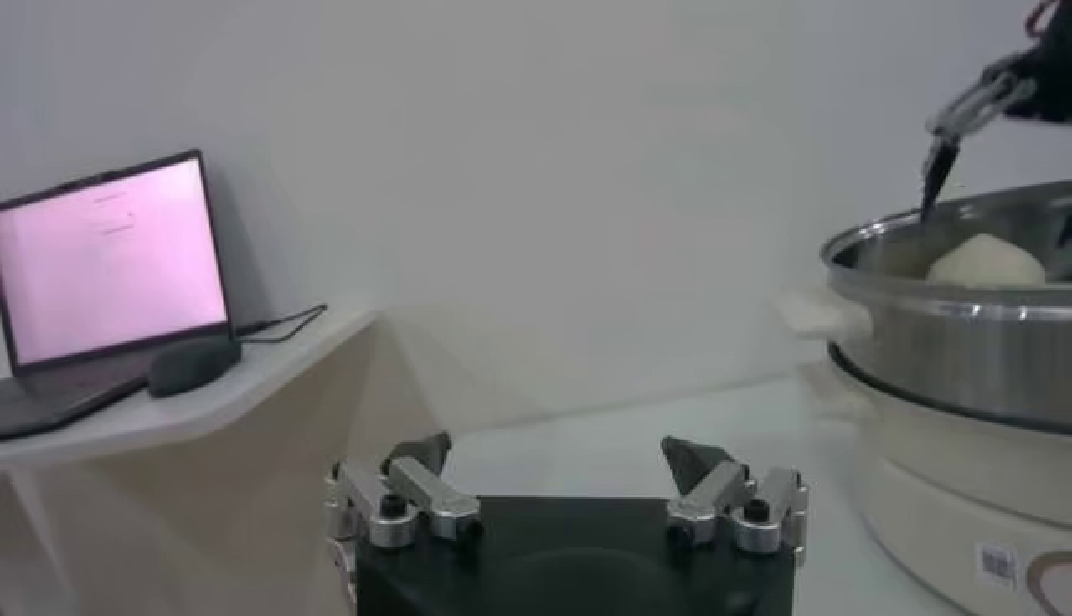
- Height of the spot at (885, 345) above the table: 18.3 centimeters
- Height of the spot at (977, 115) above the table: 29.4 centimeters
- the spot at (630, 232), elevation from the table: 22.2 centimeters
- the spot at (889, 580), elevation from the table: 0.0 centimeters
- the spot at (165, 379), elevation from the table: 22.6 centimeters
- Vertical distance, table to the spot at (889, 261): 18.7 centimeters
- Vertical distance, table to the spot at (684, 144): 31.0 centimeters
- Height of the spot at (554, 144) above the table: 34.6 centimeters
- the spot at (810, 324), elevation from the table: 19.7 centimeters
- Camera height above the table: 33.8 centimeters
